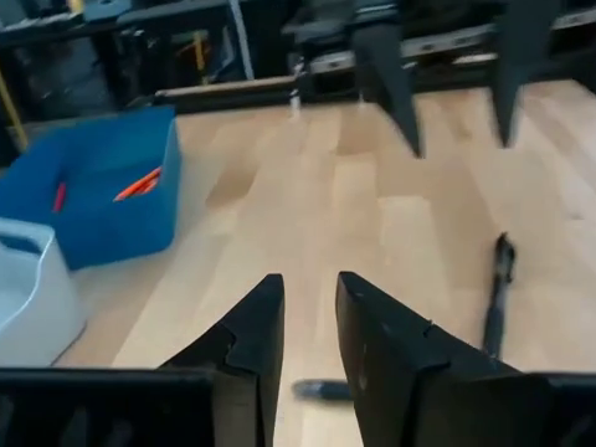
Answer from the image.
- How much distance separates the camera from the spot at pixel <404, 363> in cm?
- 6.4 centimetres
- How much distance separates the camera from the spot at pixel <143, 36> in cm?
- 101.5 centimetres
- How much distance separates the camera from the spot at pixel <252, 261> in cm?
- 35.2 centimetres
- How much distance separates the camera from the spot at pixel <589, 135> in cm?
- 47.8 centimetres
- How much distance separates the camera from the spot at pixel <347, 230> in cm?
- 37.6 centimetres
- How much distance separates the camera from the spot at pixel <31, 261> in cm?
- 30.9 centimetres
- How far is the spot at pixel <154, 347> from me, looking through this camera in cm?
- 28.1 centimetres
- how far apart the spot at pixel <154, 347> and the spot at pixel <347, 230>
Use cm.
- 19.4 centimetres
